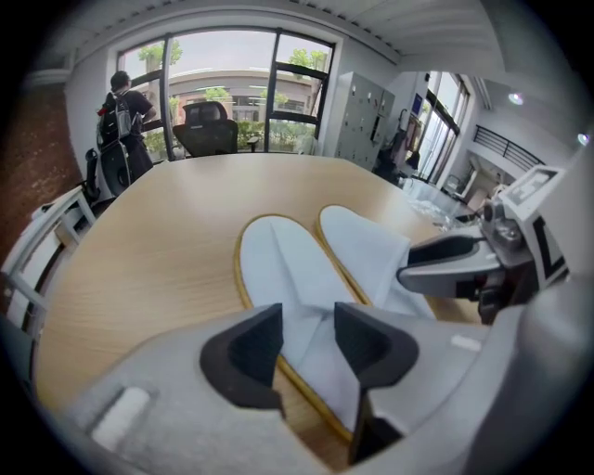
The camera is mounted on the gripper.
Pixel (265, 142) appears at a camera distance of 201.9 cm.
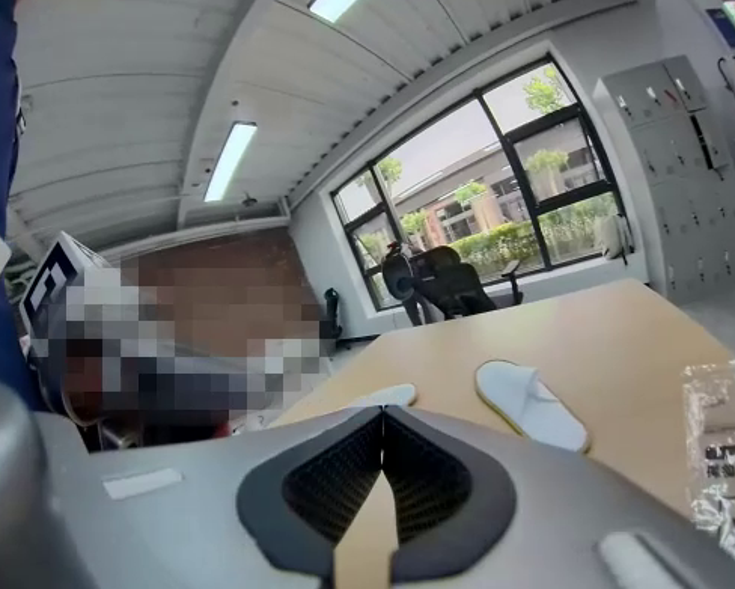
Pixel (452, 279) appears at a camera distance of 124.3 cm.
